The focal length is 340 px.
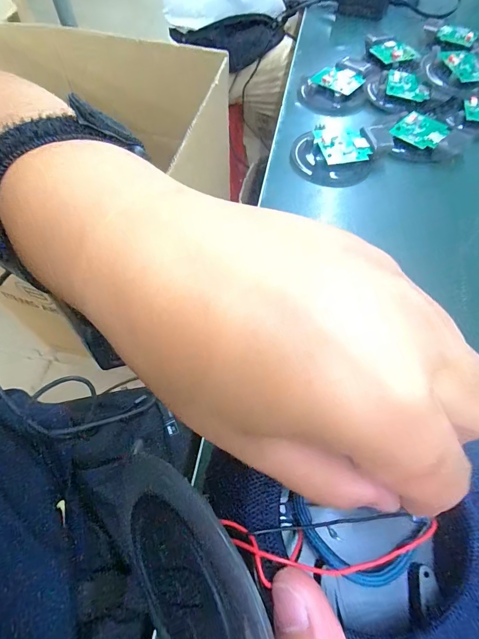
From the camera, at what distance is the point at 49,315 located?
1.052m

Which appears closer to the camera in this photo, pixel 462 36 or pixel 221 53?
pixel 462 36

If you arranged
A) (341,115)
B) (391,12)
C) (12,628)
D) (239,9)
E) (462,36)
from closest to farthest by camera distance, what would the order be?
(12,628), (341,115), (462,36), (391,12), (239,9)

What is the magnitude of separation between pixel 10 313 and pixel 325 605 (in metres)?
1.164

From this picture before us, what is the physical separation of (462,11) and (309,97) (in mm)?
532

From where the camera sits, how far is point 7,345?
99.8cm

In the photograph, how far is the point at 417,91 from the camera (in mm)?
430

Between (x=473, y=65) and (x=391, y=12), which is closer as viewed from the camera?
(x=473, y=65)

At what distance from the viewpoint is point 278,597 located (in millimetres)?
105

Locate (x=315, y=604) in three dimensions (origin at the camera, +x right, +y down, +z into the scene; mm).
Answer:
(22, 84, 101)

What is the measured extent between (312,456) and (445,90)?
0.516 meters

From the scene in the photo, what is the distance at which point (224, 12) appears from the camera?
0.850 metres

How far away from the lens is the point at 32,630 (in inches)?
10.46

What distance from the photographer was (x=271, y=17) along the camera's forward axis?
2.754 ft

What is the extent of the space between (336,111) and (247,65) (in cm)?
65.1

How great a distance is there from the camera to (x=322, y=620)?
0.099 meters

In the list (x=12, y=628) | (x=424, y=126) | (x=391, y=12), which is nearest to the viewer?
(x=12, y=628)

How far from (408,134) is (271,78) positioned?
26.81 inches

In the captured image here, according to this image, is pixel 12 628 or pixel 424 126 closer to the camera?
pixel 12 628

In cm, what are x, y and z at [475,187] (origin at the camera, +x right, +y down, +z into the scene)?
(26.3, -14.7, 37.8)

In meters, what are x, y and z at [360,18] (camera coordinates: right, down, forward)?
(0.208, -0.516, 0.580)

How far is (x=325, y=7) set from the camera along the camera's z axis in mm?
603

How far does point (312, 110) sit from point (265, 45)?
2.028 feet
